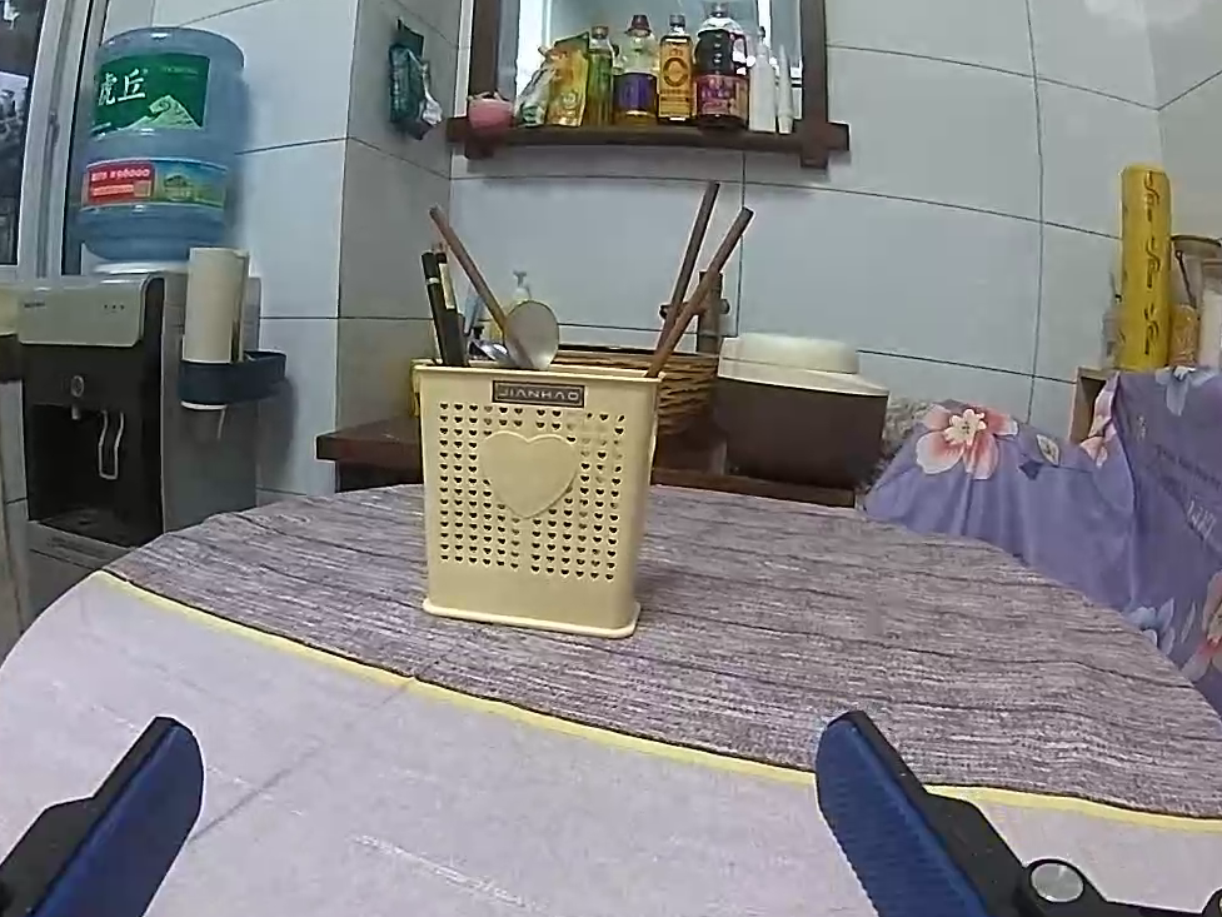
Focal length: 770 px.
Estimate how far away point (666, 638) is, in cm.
45.1
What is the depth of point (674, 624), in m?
0.471
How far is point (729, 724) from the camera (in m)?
0.348
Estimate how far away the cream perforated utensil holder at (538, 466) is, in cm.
45.7
